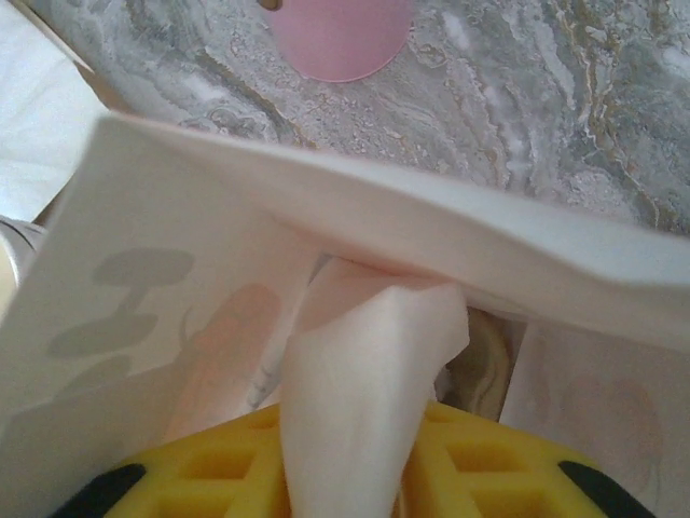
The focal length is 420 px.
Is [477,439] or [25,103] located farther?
[25,103]

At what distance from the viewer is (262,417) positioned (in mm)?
82

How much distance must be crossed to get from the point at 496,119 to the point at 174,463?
11.71 inches

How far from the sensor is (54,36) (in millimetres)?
331

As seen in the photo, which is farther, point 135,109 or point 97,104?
point 135,109

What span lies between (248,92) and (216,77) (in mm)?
30

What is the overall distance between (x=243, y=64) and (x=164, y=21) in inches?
3.15

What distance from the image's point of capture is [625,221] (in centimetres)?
27.9

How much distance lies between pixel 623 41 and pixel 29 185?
1.434 feet

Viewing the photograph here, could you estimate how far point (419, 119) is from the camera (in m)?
0.303

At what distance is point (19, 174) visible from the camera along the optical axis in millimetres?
307

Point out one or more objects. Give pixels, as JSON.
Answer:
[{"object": "folded white napkin", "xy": [361, 378]}]

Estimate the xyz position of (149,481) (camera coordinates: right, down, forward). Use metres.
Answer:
(-0.028, 0.032, 0.060)

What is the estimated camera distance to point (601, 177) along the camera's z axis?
28.4 centimetres

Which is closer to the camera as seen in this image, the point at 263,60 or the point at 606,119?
the point at 606,119

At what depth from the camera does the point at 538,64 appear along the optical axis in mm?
297

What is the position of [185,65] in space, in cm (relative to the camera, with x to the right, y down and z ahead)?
(-12.7, -15.4, 33.1)

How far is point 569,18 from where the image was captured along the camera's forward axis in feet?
0.978
